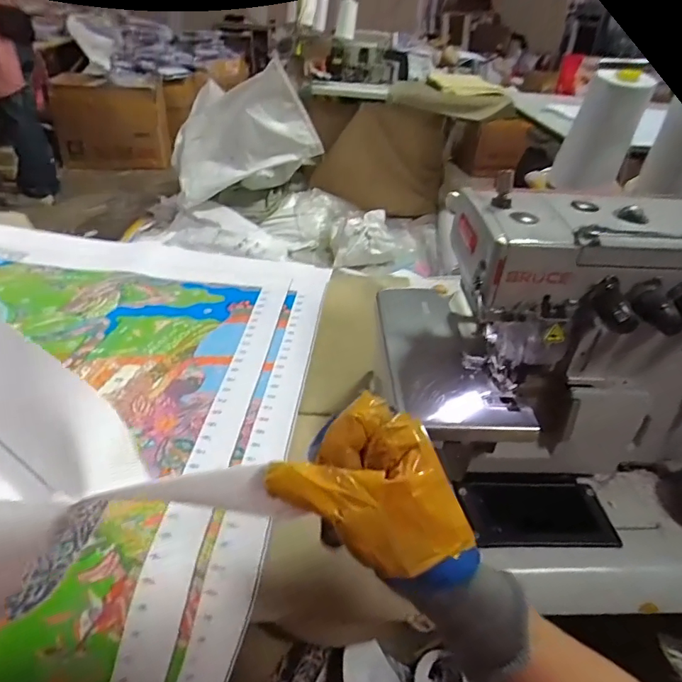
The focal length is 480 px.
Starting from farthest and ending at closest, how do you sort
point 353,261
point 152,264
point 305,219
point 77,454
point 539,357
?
point 305,219 → point 353,261 → point 152,264 → point 539,357 → point 77,454

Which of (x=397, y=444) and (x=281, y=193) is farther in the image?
(x=281, y=193)

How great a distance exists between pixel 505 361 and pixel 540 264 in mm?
86

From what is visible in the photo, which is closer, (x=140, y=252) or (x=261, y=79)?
(x=140, y=252)

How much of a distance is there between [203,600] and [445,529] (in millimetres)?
236

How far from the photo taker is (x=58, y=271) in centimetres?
73.3

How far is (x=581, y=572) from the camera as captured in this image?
41.2 cm

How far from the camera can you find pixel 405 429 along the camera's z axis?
0.813 ft

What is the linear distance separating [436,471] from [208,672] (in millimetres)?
295

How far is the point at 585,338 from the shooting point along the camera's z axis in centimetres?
40.1

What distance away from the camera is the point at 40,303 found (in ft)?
2.16

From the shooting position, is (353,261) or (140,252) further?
(353,261)

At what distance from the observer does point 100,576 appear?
1.224 feet

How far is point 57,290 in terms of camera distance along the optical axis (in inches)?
27.11

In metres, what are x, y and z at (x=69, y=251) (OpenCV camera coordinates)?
(-0.476, -0.157, 0.846)

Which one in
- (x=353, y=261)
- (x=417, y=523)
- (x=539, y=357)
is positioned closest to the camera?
(x=417, y=523)

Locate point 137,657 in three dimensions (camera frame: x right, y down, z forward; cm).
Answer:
(-15.3, 23.8, 36.2)

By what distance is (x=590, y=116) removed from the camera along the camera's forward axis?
699 millimetres

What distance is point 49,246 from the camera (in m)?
0.84

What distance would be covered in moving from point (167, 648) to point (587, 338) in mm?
414

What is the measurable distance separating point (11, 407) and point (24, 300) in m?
0.42

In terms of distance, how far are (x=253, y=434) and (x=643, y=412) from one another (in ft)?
1.24

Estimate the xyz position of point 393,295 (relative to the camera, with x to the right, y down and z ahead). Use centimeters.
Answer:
(6.1, -5.2, 55.4)
